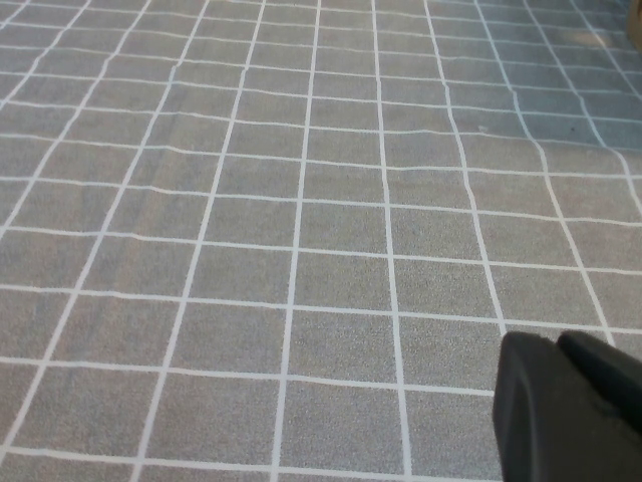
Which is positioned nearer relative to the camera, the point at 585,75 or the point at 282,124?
the point at 282,124

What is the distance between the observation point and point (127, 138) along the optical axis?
1.222 ft

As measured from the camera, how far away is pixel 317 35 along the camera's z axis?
49.8cm

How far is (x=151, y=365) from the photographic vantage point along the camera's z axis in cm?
25.1

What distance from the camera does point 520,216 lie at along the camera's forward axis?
1.104ft

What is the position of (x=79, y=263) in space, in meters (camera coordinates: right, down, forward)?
(-0.113, 0.004, 0.292)

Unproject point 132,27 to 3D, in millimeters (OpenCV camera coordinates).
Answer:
(-146, -180, 487)

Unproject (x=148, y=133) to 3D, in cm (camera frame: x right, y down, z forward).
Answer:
(-10.4, -7.5, 37.8)

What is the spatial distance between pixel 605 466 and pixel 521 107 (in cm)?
39.2

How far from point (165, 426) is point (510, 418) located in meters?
0.159

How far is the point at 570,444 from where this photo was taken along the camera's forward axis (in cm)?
7.7

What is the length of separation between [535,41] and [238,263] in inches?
14.10

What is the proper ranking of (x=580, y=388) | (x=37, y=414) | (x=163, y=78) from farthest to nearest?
(x=163, y=78), (x=37, y=414), (x=580, y=388)

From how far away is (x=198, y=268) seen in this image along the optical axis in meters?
0.294

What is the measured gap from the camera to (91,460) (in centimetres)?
21.9

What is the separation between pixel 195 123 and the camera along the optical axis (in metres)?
0.389

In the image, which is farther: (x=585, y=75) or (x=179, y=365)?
(x=585, y=75)

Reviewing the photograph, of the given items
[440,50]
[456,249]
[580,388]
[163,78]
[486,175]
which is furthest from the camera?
[440,50]

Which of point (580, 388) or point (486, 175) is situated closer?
point (580, 388)

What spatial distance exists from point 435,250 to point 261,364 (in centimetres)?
11.3

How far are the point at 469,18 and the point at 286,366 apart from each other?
41.2 centimetres

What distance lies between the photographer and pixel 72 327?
26.3 centimetres

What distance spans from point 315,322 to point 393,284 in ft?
0.149
